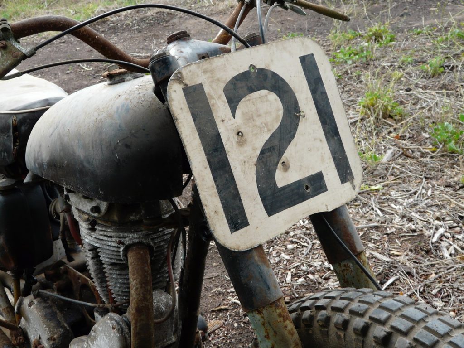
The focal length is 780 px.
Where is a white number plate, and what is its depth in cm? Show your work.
Pixel: (264, 139)
Opposite edges: (247, 49), (282, 230)
Span in pixels = √((282 − 247)² + (230 − 49)²) = 184 px
True span ≈ 26.9 cm
Depth = focal length × true span / span in pixels = 780 × 26.9 / 184 = 114.0 cm
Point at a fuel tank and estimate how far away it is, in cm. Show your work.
Pixel: (110, 145)
Opposite edges: (31, 135), (184, 153)
Span in pixels = √((184 − 31)² + (153 − 135)²) = 154 px
True span ≈ 24.2 cm
Depth = focal length × true span / span in pixels = 780 × 24.2 / 154 = 122.6 cm
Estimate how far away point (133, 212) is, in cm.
129.7
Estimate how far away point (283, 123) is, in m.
1.156
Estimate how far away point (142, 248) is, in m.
1.300
